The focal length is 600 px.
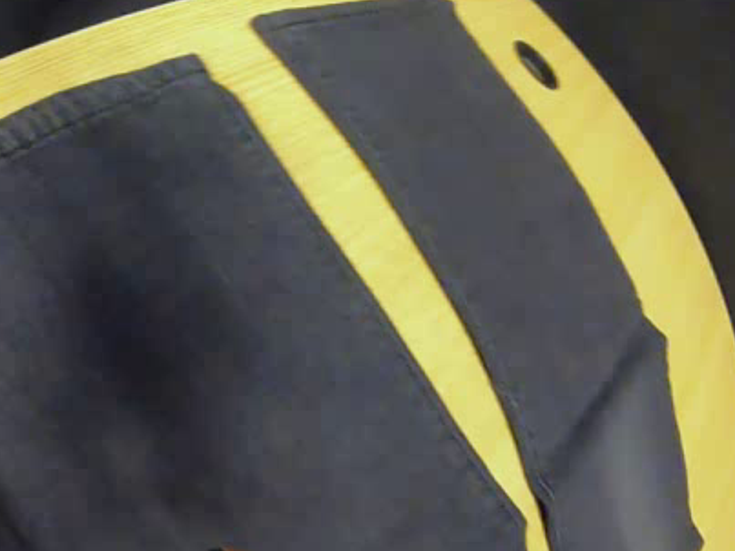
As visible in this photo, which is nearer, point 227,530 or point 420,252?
point 227,530

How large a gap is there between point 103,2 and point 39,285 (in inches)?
29.69

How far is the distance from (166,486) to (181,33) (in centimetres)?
24.5

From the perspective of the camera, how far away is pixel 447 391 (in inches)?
11.56

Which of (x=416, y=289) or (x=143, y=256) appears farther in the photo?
(x=416, y=289)

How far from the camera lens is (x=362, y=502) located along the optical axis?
239 mm

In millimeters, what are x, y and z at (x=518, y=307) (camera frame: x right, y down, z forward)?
(95, 19, 348)

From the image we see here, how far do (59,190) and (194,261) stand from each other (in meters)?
0.063

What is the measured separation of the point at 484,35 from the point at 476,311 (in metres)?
0.282

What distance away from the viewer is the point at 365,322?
0.271 m

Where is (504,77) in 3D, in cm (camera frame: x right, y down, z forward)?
(12.9, -17.2, 44.7)

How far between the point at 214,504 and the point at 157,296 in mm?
94

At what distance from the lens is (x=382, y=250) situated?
0.294 meters

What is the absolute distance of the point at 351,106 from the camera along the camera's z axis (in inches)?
12.53

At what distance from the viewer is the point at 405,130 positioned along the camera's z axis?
339 millimetres

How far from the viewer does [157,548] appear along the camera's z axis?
180mm

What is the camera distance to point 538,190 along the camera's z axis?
40.8 centimetres

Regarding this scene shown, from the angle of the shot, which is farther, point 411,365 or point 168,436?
point 411,365

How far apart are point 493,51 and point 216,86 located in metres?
0.288

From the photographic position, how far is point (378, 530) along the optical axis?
0.789 feet

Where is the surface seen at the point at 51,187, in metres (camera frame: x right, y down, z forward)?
(-0.119, -0.042, 0.200)
